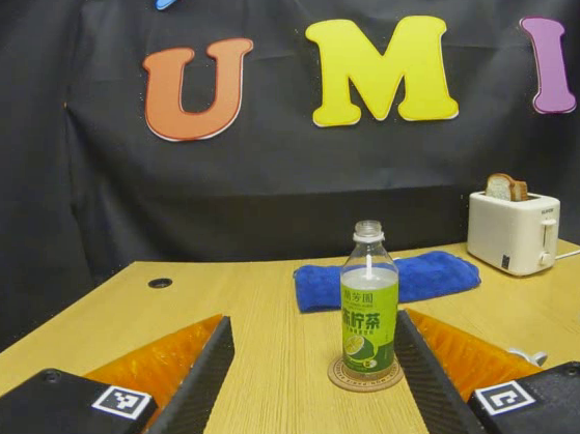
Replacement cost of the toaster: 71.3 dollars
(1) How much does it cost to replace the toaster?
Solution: 71.3 dollars
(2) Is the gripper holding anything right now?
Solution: No, it appears open and empty
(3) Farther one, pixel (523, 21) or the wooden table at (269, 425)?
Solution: Pixel (523, 21) is the farther one.
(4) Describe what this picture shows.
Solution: A gripper's two orange fingers reach over a wooden table with an uncapped green-labelled bottle on a round coaster, a blue cloth and a white toaster with bread, in front of a black backdrop with colourful letters.
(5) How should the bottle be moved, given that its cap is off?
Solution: Keep it upright and grip gently
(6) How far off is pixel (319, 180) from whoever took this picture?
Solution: Depth: 70 cm.
